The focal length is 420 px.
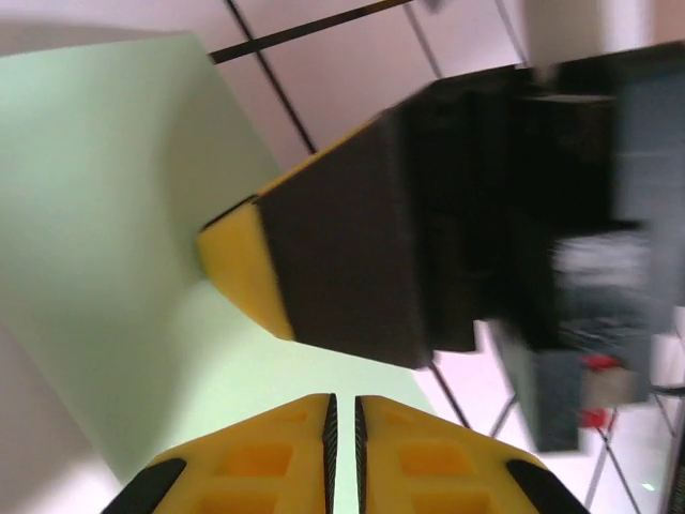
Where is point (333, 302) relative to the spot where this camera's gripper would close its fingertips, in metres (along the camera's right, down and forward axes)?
(-0.003, -0.024, 0.004)

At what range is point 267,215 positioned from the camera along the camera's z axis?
0.093m

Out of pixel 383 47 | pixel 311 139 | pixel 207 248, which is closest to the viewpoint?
pixel 207 248

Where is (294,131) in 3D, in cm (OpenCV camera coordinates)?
(-1.7, -4.7, 15.6)

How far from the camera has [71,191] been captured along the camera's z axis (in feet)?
0.357

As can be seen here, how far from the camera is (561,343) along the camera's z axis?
0.226ft

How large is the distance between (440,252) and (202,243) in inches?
2.66

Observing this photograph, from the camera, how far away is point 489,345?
0.699ft

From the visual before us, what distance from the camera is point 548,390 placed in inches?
2.88

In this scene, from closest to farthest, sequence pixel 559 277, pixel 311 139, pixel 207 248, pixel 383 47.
pixel 559 277 → pixel 207 248 → pixel 311 139 → pixel 383 47

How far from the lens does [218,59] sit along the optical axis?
141 mm

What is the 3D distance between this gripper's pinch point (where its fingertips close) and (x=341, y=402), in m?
0.062

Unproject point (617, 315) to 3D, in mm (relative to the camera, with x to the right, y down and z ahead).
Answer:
(43, 9, 66)

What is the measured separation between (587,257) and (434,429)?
0.123 feet

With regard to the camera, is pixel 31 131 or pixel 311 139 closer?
pixel 31 131

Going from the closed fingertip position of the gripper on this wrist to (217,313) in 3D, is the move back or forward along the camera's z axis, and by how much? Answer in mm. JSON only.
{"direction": "forward", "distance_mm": 35}

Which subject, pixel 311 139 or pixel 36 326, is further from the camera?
pixel 311 139

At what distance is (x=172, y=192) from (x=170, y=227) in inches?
0.42

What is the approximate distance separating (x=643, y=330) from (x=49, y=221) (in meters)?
0.128

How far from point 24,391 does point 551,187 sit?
0.398ft

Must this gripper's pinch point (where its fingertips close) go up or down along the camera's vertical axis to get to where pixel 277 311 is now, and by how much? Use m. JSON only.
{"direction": "up", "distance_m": 0.022}

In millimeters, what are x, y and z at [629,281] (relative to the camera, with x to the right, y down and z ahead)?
(43, 3, 63)

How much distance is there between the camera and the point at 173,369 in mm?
119

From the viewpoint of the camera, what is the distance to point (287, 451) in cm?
6.8

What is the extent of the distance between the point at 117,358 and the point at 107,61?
83 millimetres

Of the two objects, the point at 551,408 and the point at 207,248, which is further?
the point at 207,248

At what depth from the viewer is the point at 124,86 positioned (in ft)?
0.395
